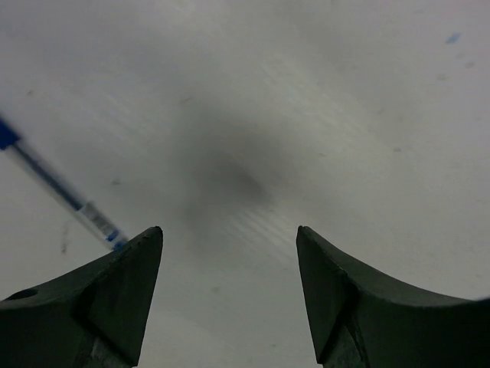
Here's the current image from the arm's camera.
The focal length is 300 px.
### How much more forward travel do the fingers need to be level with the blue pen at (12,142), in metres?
0.04 metres

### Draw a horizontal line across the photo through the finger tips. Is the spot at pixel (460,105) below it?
no

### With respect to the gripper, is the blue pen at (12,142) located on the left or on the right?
left

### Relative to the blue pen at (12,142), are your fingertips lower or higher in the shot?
lower

